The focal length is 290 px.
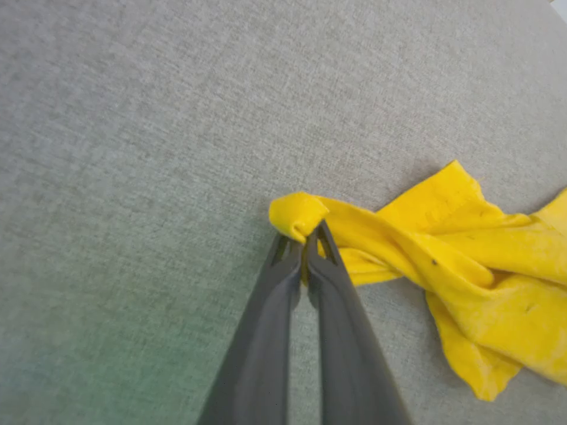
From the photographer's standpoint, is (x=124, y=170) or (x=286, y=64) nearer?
(x=124, y=170)

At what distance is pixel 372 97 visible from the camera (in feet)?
0.437

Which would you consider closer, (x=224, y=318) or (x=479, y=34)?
(x=224, y=318)

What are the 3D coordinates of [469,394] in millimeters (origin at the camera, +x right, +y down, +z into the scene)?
(91, 90, 137)

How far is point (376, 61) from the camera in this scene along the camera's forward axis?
137 millimetres

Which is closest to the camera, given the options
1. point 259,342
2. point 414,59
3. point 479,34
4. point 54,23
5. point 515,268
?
point 259,342

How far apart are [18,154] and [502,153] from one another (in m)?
0.228

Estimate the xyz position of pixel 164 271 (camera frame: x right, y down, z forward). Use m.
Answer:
(-0.040, 0.020, 0.098)

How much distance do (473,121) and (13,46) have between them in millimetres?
208

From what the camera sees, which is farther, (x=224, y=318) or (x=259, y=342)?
(x=224, y=318)

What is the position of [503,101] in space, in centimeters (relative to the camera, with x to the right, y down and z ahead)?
(14.1, -7.2, 17.4)

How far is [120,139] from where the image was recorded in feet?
0.315

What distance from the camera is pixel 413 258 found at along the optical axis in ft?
0.354

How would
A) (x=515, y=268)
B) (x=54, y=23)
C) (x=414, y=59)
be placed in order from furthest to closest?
1. (x=414, y=59)
2. (x=515, y=268)
3. (x=54, y=23)

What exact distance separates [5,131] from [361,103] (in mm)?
131

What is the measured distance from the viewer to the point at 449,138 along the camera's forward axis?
0.488 ft

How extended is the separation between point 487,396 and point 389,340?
4.7cm

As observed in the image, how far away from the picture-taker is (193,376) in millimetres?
100

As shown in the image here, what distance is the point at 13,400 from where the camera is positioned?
0.274ft

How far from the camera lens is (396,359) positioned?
0.417ft

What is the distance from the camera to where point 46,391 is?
86 mm

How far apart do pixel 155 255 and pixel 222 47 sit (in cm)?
8.2

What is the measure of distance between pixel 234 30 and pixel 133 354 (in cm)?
12.4
